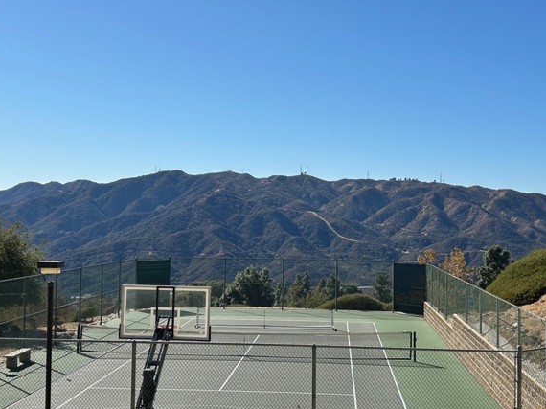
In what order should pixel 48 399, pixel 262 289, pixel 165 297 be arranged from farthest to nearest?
pixel 262 289 > pixel 165 297 > pixel 48 399

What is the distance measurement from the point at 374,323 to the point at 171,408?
17.2 metres

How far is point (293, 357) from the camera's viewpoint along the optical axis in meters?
19.5

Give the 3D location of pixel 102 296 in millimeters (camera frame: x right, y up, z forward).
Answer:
(-7463, -4016, 28154)

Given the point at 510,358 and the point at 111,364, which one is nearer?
the point at 510,358

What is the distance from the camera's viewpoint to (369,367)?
1970 centimetres

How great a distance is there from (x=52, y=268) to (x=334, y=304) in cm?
2681

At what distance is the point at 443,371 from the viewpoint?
19003mm

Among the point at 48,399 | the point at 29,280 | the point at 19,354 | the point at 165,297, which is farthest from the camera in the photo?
the point at 165,297

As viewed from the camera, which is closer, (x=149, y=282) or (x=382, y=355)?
(x=382, y=355)

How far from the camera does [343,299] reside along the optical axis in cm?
3657

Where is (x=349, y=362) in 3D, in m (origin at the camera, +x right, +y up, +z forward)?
(2.38, -4.95, 20.27)

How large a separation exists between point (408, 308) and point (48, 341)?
25990 millimetres

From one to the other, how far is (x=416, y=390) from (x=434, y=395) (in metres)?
0.64

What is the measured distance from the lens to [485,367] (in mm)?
16916

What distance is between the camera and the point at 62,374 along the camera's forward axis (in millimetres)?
18232

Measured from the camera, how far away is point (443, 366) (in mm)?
19645

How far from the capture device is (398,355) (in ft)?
70.9

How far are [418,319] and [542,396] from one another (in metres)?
20.3

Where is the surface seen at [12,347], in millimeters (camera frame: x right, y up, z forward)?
(-8808, -4836, 21808)

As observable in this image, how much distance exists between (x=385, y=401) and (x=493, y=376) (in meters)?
2.73

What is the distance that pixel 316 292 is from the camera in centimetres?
5556
